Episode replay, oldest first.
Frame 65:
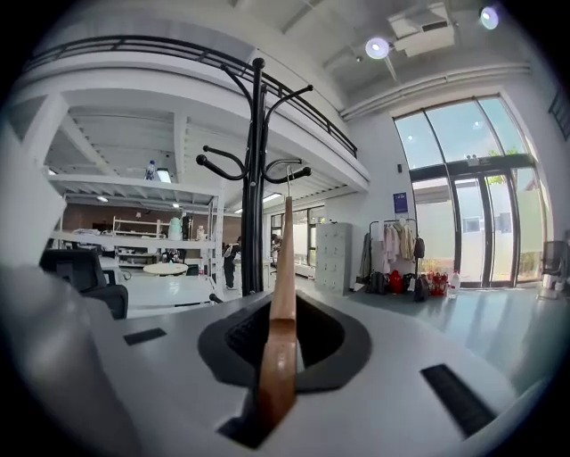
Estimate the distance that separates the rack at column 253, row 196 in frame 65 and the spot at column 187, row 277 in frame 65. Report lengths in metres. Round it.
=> Around 1.6 meters
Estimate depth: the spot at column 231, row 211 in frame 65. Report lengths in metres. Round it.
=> Around 4.6 meters
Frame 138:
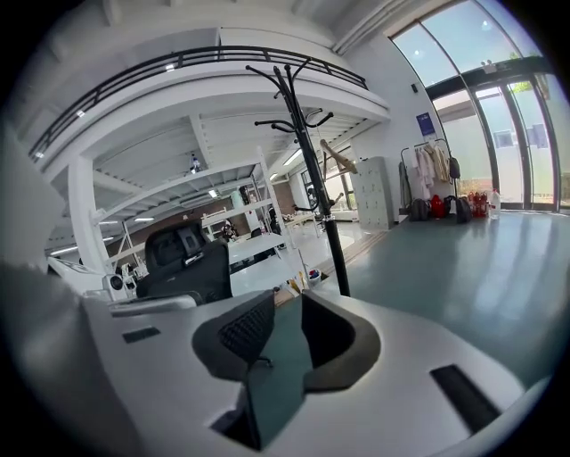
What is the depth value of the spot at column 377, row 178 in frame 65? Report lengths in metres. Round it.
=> Around 2.9 meters
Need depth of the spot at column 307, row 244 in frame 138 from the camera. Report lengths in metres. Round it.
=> Around 3.9 meters
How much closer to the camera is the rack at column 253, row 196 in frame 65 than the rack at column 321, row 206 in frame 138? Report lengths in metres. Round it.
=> 0.3 meters
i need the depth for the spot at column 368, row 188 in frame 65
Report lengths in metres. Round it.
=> Around 3.1 meters
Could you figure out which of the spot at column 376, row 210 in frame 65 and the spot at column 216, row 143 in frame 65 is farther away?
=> The spot at column 376, row 210 in frame 65
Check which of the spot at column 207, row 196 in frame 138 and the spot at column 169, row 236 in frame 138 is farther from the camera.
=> The spot at column 207, row 196 in frame 138
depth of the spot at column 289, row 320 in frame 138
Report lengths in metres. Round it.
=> Around 1.2 meters
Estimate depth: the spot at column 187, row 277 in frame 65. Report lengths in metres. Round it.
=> Around 1.3 meters
